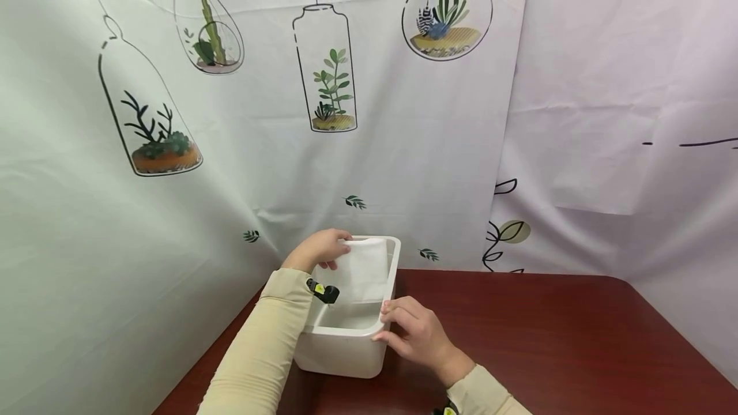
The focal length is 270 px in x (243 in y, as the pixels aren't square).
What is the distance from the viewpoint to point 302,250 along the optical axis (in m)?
0.48

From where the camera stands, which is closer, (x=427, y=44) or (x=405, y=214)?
(x=427, y=44)

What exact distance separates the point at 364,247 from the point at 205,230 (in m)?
0.34

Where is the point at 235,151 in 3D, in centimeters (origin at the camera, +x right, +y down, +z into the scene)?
(-34.8, -15.7, 66.3)

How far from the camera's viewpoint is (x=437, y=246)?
758mm

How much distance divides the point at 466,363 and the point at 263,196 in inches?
24.92

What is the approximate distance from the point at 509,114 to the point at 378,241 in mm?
419

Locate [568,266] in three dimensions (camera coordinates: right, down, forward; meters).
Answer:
(0.507, 0.170, 0.692)

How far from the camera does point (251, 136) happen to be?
25.43 inches

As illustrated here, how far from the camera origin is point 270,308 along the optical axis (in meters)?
0.39

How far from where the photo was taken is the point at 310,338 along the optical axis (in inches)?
17.31

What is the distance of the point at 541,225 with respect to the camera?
0.68 metres

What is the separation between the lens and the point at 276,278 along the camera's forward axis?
1.390 feet

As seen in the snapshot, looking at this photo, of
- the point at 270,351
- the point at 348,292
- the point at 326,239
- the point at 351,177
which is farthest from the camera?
the point at 351,177

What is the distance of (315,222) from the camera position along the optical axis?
30.43 inches

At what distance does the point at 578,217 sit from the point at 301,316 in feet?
2.15

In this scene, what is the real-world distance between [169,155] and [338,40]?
39.8 cm

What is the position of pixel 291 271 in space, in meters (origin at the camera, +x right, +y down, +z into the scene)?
(-0.134, 0.113, 0.426)

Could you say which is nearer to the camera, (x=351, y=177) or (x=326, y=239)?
(x=326, y=239)

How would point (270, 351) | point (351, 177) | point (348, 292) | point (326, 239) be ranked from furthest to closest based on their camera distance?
point (351, 177)
point (348, 292)
point (326, 239)
point (270, 351)

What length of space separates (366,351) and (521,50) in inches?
26.89

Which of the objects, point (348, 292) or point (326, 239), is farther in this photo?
point (348, 292)

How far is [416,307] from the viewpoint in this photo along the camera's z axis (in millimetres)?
428
